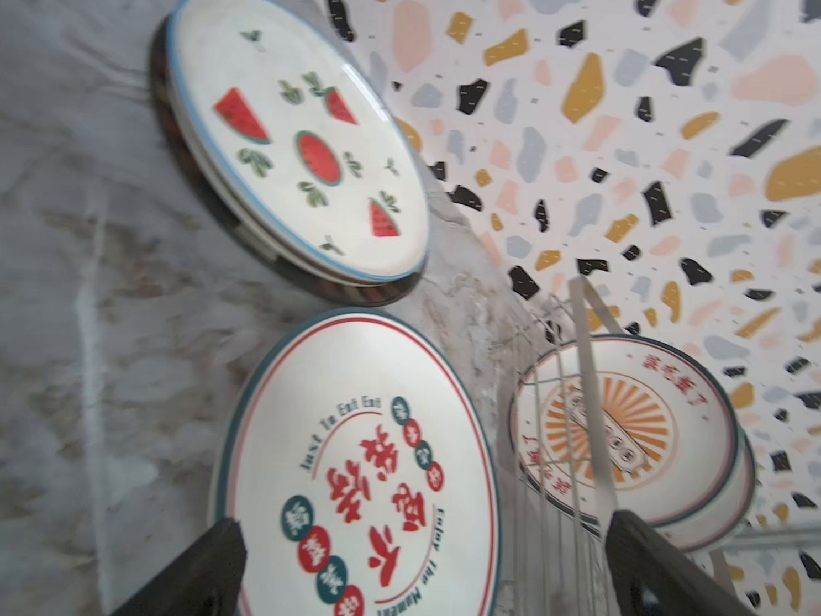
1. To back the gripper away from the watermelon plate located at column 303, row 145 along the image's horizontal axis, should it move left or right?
Right.
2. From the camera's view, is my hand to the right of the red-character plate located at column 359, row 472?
Yep.
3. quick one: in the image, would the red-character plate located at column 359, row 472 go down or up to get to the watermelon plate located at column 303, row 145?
Up.
